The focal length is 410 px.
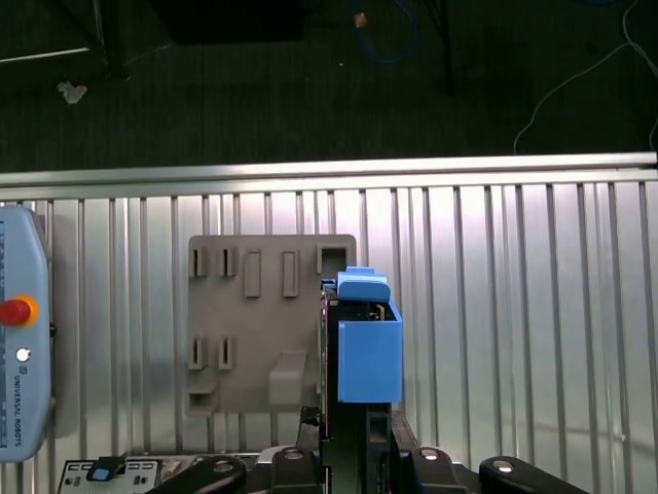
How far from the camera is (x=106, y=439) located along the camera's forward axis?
50.2 cm

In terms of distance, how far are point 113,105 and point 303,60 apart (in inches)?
25.27

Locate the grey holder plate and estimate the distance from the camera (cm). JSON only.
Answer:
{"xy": [257, 320], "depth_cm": 49.6}

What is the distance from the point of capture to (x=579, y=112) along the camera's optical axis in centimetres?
132.8

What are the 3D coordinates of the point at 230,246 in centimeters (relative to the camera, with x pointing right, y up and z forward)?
(-11.8, 0.7, 48.8)

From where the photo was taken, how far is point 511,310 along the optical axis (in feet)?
1.67

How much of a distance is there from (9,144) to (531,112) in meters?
1.71

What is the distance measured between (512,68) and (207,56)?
3.308 feet

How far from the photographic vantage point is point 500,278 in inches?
20.11

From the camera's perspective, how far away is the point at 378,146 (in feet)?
4.33

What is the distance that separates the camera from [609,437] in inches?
19.86

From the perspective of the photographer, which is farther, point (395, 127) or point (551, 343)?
point (395, 127)

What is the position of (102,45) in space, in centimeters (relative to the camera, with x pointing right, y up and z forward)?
(-67.4, 61.2, 119.3)

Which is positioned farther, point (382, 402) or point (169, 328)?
point (169, 328)

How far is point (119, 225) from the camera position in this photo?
510 mm

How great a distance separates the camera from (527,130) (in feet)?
4.34

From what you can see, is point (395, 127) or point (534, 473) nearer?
point (534, 473)

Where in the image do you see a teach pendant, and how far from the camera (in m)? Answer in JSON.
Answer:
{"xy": [20, 340], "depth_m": 0.462}

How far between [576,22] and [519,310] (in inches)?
51.92

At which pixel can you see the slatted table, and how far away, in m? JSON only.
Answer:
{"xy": [514, 309], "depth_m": 0.509}

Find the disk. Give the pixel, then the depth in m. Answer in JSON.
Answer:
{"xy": [365, 348], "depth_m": 0.119}
